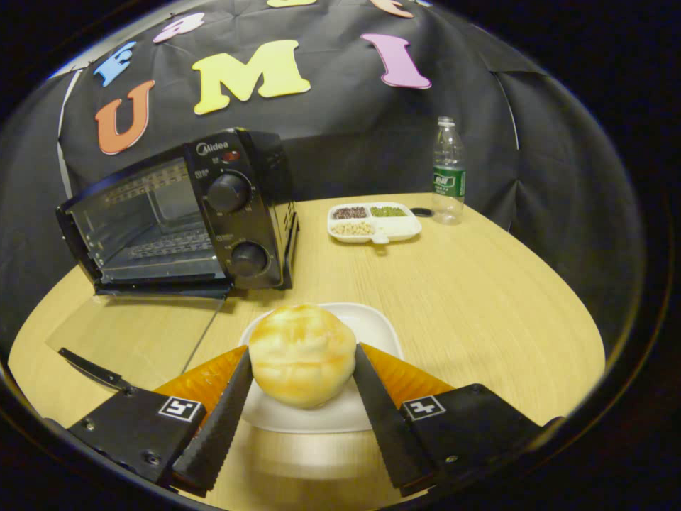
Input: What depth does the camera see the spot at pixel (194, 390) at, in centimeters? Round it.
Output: 7
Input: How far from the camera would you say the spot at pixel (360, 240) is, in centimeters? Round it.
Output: 37
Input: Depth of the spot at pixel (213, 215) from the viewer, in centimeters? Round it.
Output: 18
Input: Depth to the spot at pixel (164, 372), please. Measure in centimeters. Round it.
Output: 14
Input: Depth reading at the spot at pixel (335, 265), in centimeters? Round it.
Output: 32
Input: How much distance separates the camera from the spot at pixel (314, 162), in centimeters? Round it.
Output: 60
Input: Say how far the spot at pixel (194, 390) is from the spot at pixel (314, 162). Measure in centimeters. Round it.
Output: 65
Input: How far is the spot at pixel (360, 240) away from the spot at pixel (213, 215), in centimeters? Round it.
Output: 24
